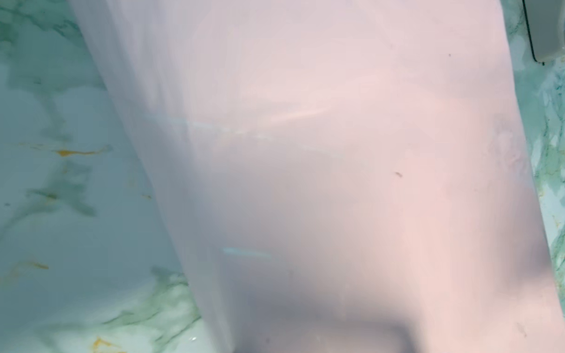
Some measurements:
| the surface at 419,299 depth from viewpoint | 0.09 m |
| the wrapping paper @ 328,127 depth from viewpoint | 0.08 m |
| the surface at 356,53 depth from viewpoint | 0.09 m |
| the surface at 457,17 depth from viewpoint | 0.11 m |
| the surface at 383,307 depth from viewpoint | 0.09 m |
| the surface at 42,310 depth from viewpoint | 0.12 m |
